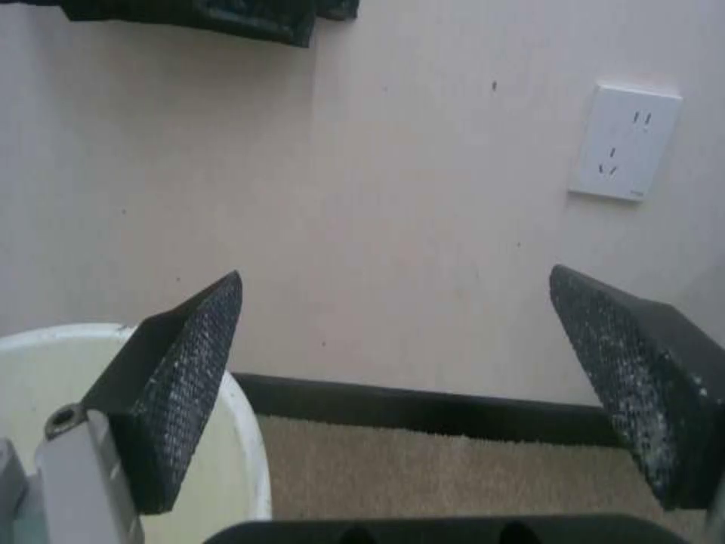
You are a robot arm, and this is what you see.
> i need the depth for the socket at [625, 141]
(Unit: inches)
15.1 inches
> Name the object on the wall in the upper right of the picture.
A wall socket
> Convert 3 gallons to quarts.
3 gallons is equal to 12 quarts.
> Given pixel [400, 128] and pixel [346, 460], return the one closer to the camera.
pixel [400, 128]
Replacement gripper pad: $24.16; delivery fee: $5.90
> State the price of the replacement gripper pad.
$24.16
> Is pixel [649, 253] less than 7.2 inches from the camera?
no
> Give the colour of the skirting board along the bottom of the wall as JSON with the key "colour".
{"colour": "black"}
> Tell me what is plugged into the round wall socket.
The wall socket is square rather than round, and nothing is plugged into it.
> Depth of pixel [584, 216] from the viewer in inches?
16.6 inches
